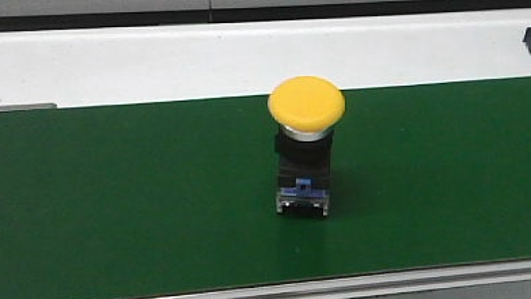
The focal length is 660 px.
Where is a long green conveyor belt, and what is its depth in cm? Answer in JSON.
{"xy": [41, 208], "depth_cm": 37.4}
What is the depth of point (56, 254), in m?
0.35
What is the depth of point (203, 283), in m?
0.35
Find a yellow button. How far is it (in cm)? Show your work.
Position in the image: (306, 103)
Edges: (268, 104), (344, 104)
Span in pixels = 344 - 268 = 76 px
Physical span ≈ 3.7 cm
Distance from the camera = focal length * physical span / span in pixels = 660 * 3.7 / 76 = 32.1 cm
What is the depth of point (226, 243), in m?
0.36
